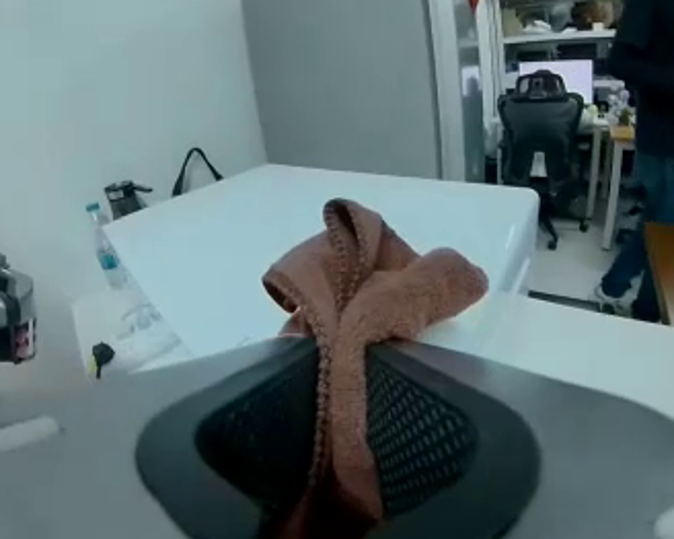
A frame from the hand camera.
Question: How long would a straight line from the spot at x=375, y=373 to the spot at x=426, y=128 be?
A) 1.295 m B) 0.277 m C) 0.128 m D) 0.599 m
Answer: D) 0.599 m

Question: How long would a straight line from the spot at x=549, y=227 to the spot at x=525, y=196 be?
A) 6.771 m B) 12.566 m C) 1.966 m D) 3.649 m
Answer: C) 1.966 m

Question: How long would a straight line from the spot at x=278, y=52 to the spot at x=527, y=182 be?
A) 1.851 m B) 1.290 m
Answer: A) 1.851 m

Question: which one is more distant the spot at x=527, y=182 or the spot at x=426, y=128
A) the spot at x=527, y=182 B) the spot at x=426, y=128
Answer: A) the spot at x=527, y=182

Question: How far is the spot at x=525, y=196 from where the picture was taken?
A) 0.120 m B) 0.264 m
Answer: B) 0.264 m

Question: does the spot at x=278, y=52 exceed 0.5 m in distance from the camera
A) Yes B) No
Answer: A) Yes

